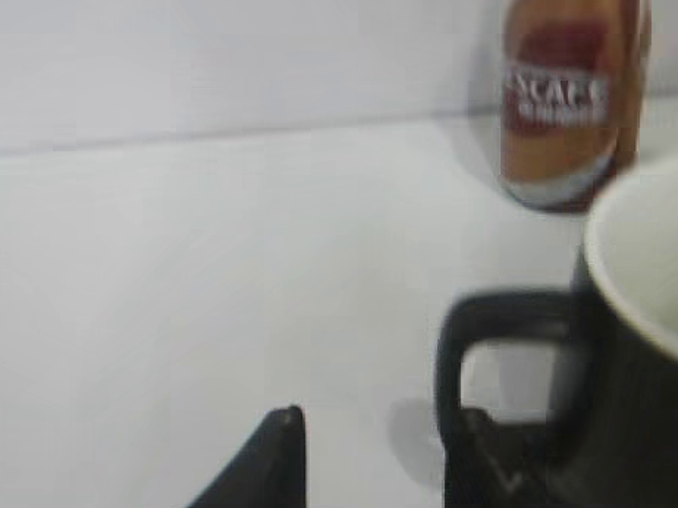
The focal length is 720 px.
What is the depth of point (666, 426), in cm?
14.2
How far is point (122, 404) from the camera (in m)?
0.248
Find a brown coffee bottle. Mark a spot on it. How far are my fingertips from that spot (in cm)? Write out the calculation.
Where the fingertips would meet: at (374, 481), depth ≈ 12.0 cm
Brown coffee bottle: at (578, 27), depth ≈ 26.6 cm
Ahead = object depth - fingertip depth = 26.6 - 12.0 = 14.6 cm
Right of the fingertips ≈ 7.8 cm
Down from the fingertips ≈ -12.3 cm
Straight-line distance = sqrt(ahead^2 + right^2 + down^2) = sqrt(14.6^2 + 7.8^2 + (-12.3)^2) = 20.6 cm
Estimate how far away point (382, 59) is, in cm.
37.3
